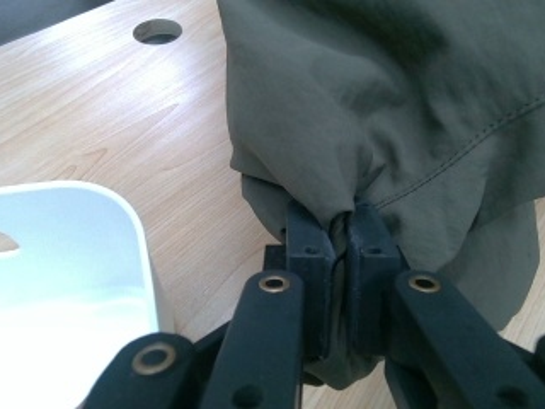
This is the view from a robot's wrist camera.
> what depth is the spot at x=120, y=304 at
Give it in cm.
22.2 cm
> The cloth located at x=430, y=103 closer than 18 cm to the lens?
yes
> What's the camera's distance to the spot at x=418, y=87 in cm?
10.9 cm
> Is the camera more than 16 cm away from the spot at x=508, y=106?
no
> The spot at x=312, y=237 closer than the spot at x=16, y=391?
yes
> Is distance camera to the spot at x=2, y=40 smaller than 70 cm?
no
> What's the length of the vector from the spot at x=418, y=87 to the cloth located at x=430, y=103 in cm?
0.6 cm
